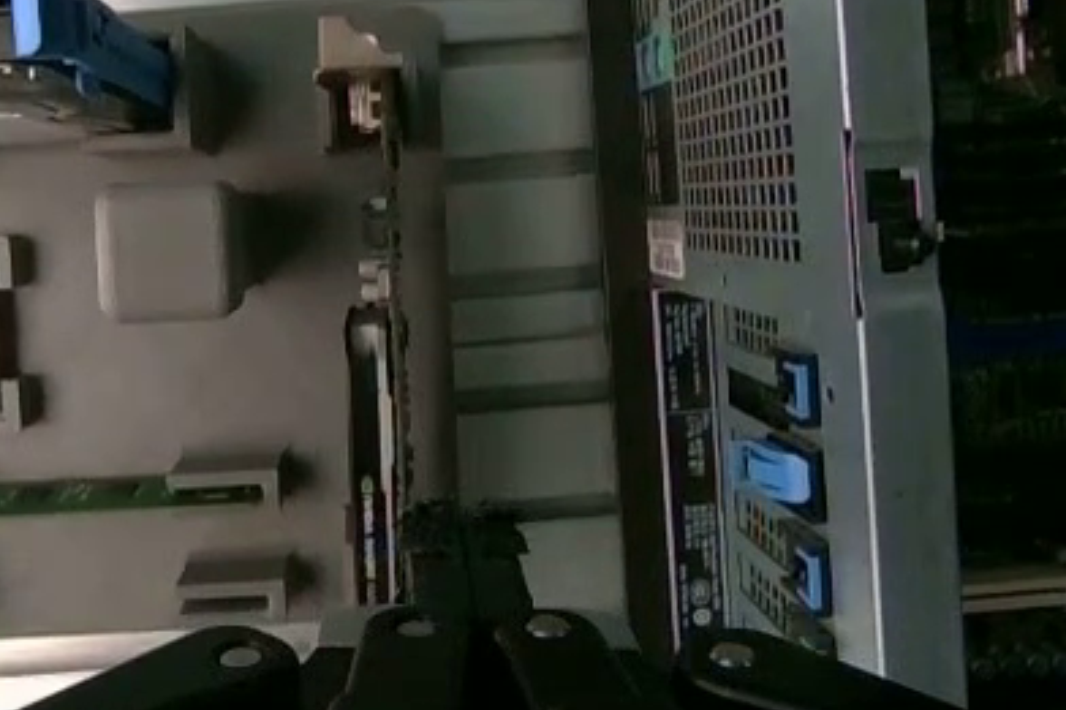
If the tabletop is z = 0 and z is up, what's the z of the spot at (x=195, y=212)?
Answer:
It's 13.8 centimetres up.
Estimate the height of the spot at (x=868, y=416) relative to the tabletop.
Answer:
It's 15.4 centimetres up.
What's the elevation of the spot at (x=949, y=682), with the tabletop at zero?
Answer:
It's 15.4 centimetres up.
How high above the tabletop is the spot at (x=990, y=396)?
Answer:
Its height is 0.0 centimetres.
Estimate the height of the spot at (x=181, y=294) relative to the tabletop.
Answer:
Its height is 13.8 centimetres.
